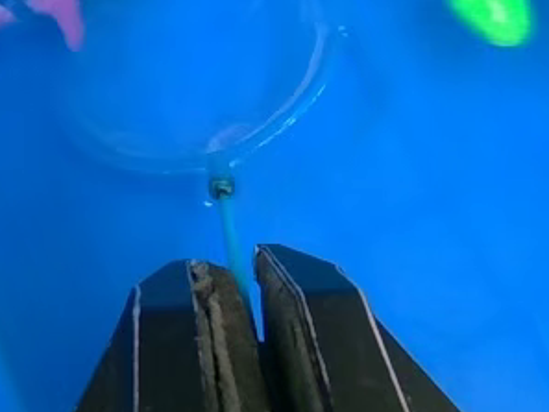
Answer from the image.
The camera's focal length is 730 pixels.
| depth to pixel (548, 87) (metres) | 0.18 |
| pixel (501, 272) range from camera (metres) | 0.16 |
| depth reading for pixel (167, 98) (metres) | 0.17 |
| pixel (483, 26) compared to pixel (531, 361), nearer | pixel (531, 361) |
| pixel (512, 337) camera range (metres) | 0.16 |
